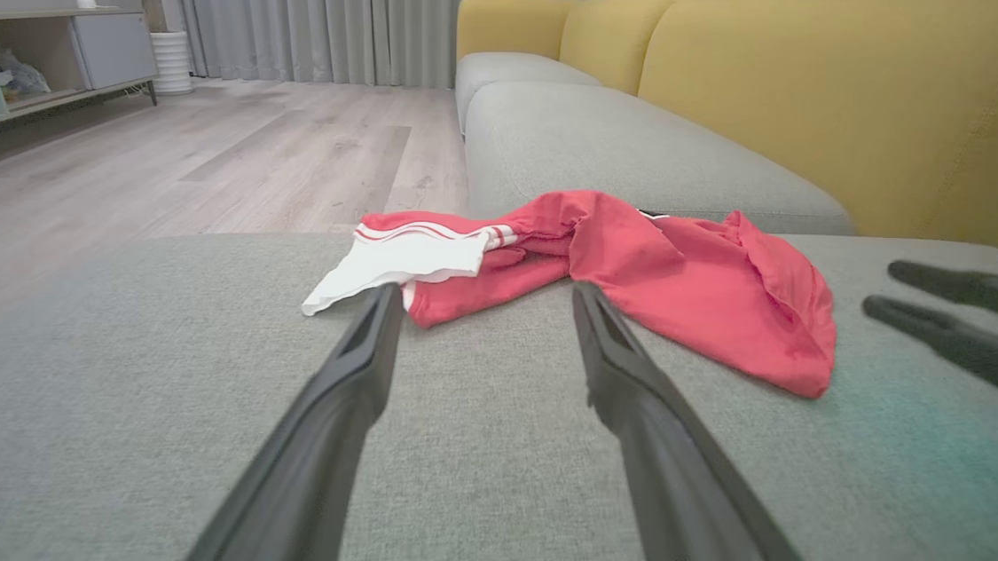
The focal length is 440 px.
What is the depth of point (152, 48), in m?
2.247
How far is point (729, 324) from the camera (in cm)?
28.0
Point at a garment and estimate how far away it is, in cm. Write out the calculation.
Position in the image: (708, 280)
Opposite edges: (355, 235), (830, 313)
Apparent size = √((830 − 355)² + (313 − 235)²) = 481 px
Physical size ≈ 37.1 cm
Distance from the camera = focal length × physical size ÷ apparent size = 440 × 37.1 ÷ 481 = 33.9 cm
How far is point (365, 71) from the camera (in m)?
3.330
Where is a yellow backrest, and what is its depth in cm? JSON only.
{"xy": [877, 82], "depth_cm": 66.8}
